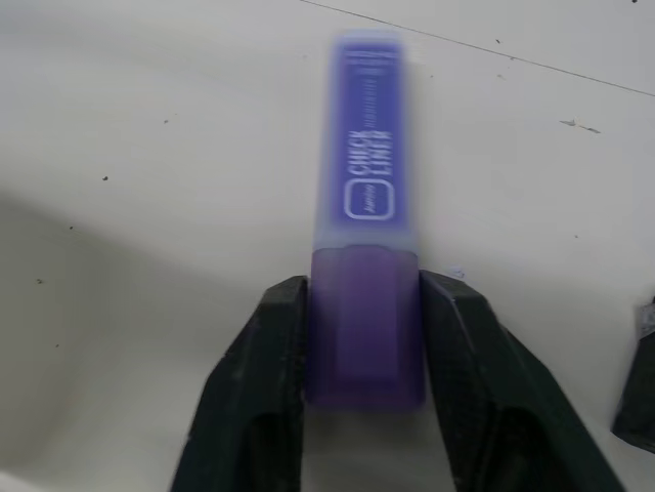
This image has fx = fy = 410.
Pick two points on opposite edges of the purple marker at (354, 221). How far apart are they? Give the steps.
Real size ≈ 2.4 cm
Edge pixels: (317, 221), (412, 221)
Size in the image = 412 - 317 = 95 px
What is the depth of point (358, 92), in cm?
12.0
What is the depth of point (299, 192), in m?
0.117
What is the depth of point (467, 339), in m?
0.067
